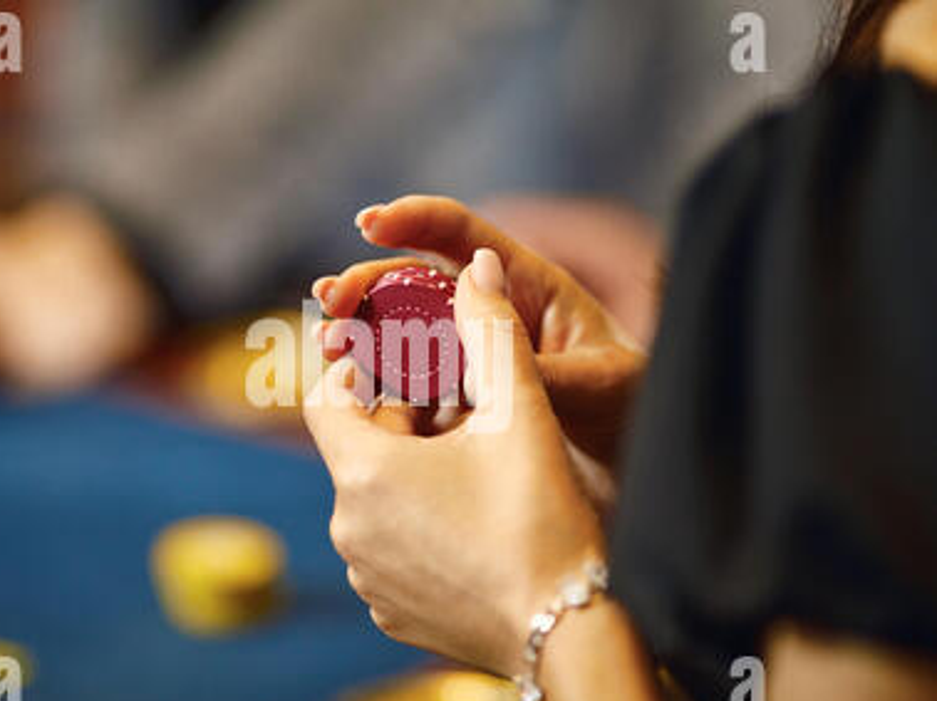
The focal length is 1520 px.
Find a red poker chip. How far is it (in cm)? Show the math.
Location: (412, 335)
Edges: (405, 268), (422, 404)
Span in pixels = sqrt((422 - 405)^2 + (404 - 268)^2) = 137 px
Real span: about 3.6 cm
Depth = focal length * real span / span in pixels = 1520 * 3.6 / 137 = 39.9 cm
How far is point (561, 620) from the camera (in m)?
0.350
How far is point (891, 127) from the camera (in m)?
0.308
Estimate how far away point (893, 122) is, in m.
0.308
